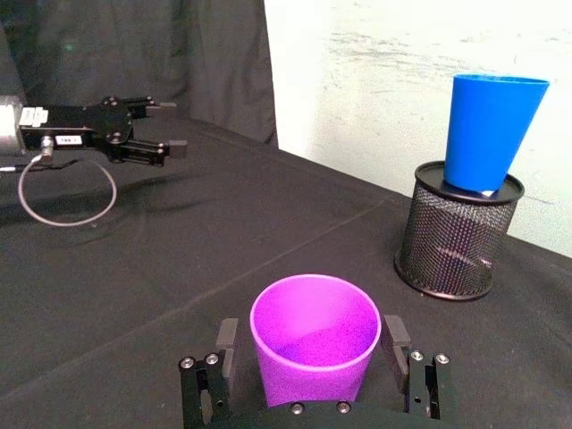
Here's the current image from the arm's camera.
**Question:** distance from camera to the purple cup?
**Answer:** 21.9 cm

